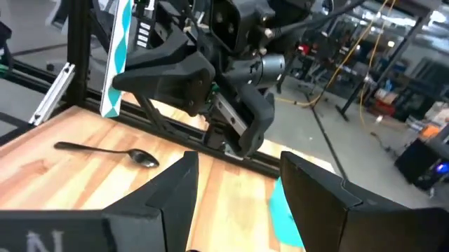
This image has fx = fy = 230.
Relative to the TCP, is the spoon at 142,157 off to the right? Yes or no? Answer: No.
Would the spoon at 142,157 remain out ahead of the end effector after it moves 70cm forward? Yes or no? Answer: No.
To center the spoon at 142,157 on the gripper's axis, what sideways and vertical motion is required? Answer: Left 18.2cm, then down 18.2cm.
